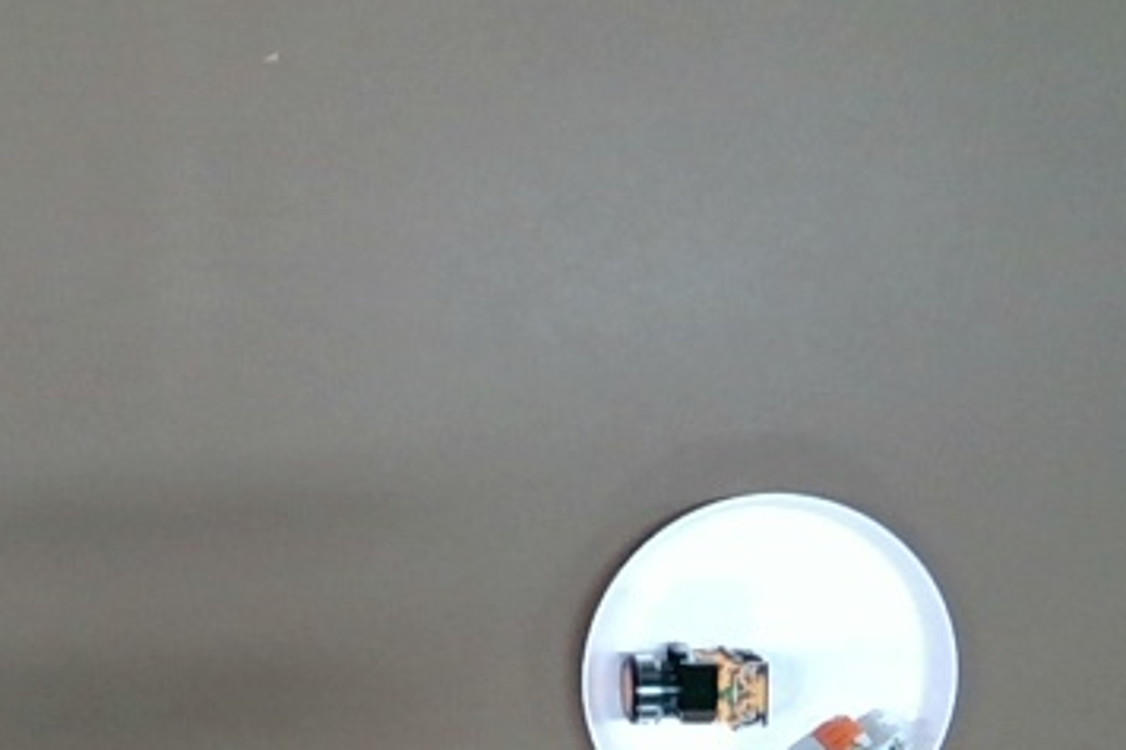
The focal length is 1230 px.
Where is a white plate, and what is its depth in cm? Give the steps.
Location: (801, 580)
Edge pixels: (583, 675), (956, 675)
Apparent size = 956 - 583 = 373 px
Actual size: about 18.4 cm
Distance = focal length * actual size / apparent size = 1230 * 18.4 / 373 = 60.7 cm
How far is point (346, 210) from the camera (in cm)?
60.1
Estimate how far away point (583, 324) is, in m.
0.604
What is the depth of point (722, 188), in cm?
59.4
